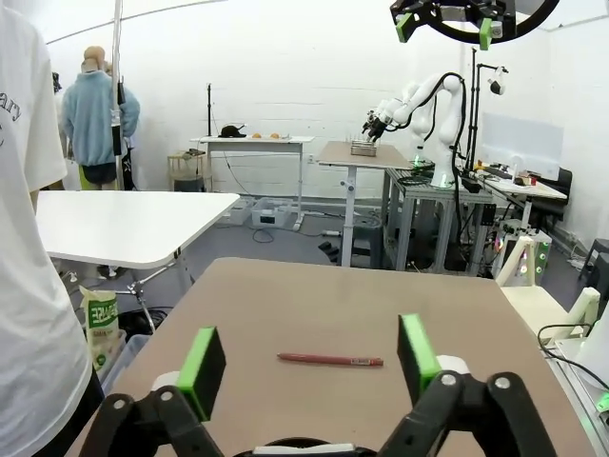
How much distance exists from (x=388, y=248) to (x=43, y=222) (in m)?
2.187

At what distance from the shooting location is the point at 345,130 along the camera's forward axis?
12.343 feet

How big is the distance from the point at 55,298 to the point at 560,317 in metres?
1.217

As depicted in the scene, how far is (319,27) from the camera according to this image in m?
3.351

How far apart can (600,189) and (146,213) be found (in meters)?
3.580

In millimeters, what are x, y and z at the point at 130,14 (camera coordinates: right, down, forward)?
(-2320, -2926, 3435)

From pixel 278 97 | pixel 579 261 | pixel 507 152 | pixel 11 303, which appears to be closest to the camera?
pixel 11 303

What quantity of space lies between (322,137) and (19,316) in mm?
3756

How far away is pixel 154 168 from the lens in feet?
13.611

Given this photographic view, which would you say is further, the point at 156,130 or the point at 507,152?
the point at 156,130

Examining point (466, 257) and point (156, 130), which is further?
point (156, 130)

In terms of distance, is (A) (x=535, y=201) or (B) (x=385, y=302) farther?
(A) (x=535, y=201)

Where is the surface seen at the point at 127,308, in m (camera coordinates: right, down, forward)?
(-1.203, 0.474, 2.054)

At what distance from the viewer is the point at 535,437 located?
67 millimetres

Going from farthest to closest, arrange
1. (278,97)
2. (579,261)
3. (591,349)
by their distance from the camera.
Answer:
(278,97) > (579,261) > (591,349)

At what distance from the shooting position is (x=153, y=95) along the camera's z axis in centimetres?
381.1

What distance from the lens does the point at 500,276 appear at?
1.037 meters

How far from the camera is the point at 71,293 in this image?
213.0 cm

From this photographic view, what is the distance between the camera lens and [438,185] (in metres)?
2.098

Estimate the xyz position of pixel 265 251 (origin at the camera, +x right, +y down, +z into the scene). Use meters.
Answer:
(-0.364, 0.121, 2.937)

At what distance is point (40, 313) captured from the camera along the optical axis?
341 mm

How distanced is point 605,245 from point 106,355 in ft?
11.482

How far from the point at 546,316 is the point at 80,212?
1.531 metres
